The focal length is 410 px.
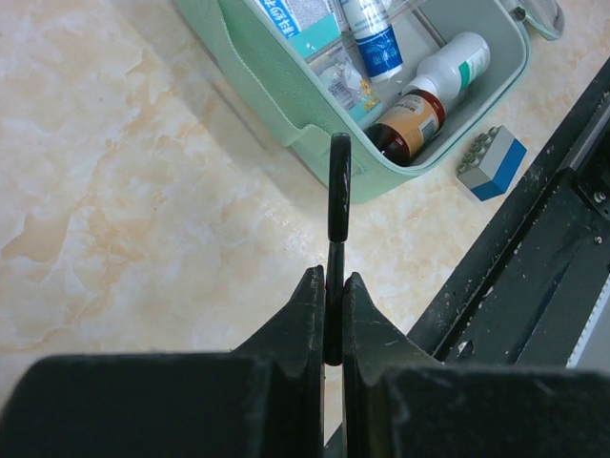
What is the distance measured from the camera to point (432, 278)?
1.219 ft

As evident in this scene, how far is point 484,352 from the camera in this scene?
0.370 metres

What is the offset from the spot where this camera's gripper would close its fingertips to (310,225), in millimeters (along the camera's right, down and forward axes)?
(-5, -22, 192)

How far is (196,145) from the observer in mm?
323

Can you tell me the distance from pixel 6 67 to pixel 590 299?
56.4 centimetres

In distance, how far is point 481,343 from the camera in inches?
14.63

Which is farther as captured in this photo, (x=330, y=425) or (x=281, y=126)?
(x=281, y=126)

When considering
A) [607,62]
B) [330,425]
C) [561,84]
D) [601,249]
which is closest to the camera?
[330,425]

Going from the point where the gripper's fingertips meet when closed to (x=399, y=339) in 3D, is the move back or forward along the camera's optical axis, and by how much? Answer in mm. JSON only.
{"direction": "back", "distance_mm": 64}

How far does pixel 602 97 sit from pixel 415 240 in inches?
15.58

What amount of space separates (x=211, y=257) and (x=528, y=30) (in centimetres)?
48.4

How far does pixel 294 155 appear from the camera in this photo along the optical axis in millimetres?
351

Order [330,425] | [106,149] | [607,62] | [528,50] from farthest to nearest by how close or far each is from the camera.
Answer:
[607,62]
[528,50]
[106,149]
[330,425]

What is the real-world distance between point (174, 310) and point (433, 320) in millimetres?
220

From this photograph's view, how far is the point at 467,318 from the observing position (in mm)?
375

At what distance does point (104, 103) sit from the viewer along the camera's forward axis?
30.7cm

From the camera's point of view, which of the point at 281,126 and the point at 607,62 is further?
the point at 607,62

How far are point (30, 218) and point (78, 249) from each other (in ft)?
0.113

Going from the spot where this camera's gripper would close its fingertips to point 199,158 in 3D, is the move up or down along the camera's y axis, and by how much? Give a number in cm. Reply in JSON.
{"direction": "up", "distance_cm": 7.3}

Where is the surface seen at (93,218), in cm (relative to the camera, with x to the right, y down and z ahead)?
(-14.3, -0.7, 28.8)

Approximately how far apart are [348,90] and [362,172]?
0.093m

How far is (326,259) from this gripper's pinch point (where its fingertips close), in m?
0.192

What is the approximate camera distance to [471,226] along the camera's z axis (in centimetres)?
40.0

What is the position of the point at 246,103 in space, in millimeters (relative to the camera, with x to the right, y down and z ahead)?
(-48, -104, 345)

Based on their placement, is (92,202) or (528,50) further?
(528,50)

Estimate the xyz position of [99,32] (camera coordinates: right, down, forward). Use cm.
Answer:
(-15.3, -14.7, 31.6)

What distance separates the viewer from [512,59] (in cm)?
37.0
